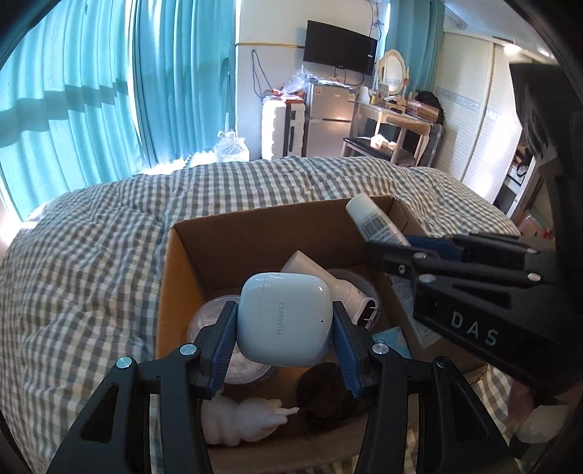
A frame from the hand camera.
the pale blue earbud case how wide
Answer:
4.5 cm
depth check: the open cardboard box vs the white figurine, which is farther
Answer:
the open cardboard box
Who's farther from the camera here, the pale blue earbud case or the white hair dryer?
Answer:
the white hair dryer
